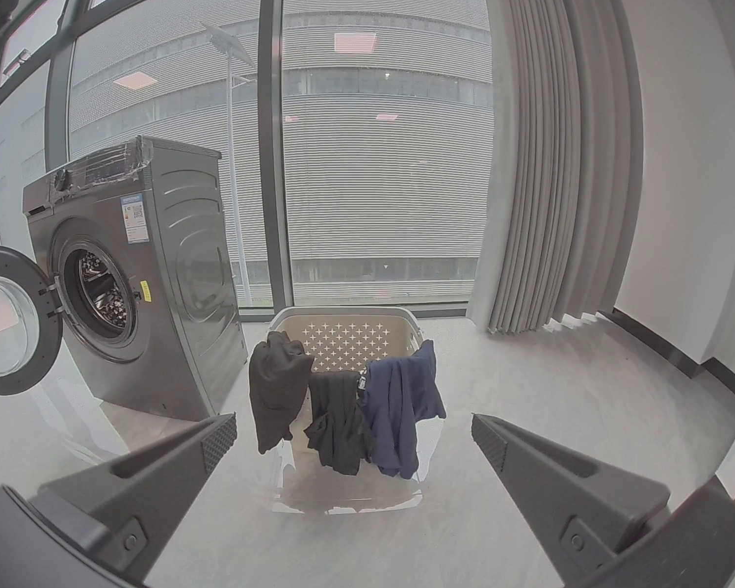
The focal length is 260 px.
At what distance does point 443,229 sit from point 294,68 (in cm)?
109.6

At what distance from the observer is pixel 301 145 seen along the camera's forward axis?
1081 mm

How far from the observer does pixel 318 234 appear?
4.145ft

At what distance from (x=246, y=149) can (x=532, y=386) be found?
161.2cm

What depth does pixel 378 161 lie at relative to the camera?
114.4 centimetres

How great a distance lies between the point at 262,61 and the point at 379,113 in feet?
1.892

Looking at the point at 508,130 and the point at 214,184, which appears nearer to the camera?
the point at 214,184

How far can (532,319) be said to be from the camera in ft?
4.019

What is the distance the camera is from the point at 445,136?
1116mm

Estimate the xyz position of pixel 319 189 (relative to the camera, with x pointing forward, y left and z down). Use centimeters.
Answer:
(117.4, 22.8, -51.1)

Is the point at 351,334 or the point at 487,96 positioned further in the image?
the point at 487,96

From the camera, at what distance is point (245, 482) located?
53.2 cm

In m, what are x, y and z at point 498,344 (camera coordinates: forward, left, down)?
(1.168, -0.640, 0.245)

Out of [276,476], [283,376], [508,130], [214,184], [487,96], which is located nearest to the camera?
[283,376]

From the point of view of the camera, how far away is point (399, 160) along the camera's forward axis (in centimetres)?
115.0

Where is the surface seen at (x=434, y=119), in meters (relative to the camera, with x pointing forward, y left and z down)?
(1.078, -0.338, -0.847)

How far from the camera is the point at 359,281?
138.9cm

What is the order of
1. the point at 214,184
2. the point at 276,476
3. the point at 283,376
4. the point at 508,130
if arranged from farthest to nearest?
1. the point at 508,130
2. the point at 214,184
3. the point at 276,476
4. the point at 283,376

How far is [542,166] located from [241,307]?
5.504 ft

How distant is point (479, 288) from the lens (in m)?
1.229

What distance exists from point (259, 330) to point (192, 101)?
122.9 cm

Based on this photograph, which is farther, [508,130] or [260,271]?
[260,271]

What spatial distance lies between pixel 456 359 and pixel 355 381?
702 millimetres
